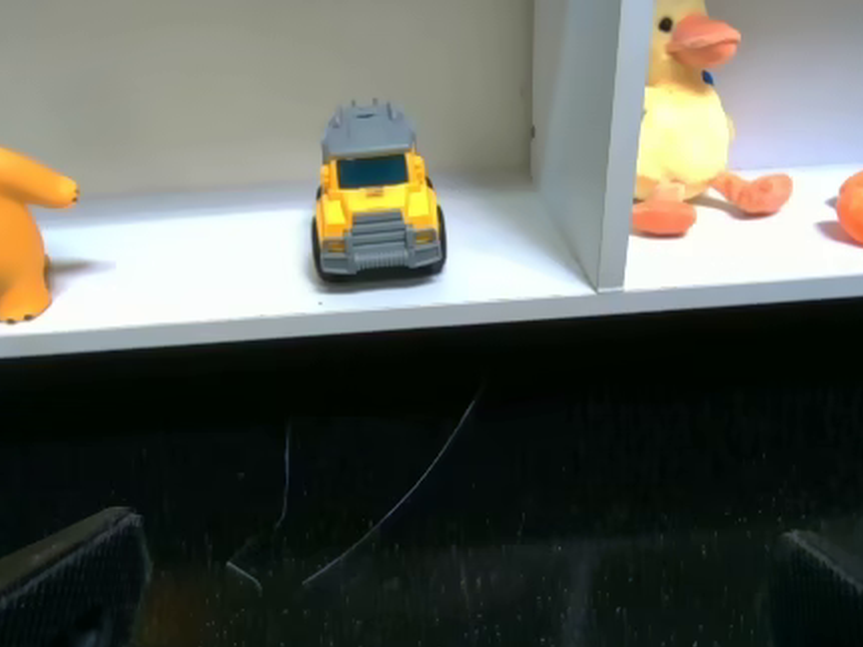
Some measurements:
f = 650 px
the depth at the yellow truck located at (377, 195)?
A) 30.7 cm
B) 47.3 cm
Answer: A)
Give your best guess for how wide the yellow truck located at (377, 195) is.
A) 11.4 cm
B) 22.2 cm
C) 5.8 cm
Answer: C)
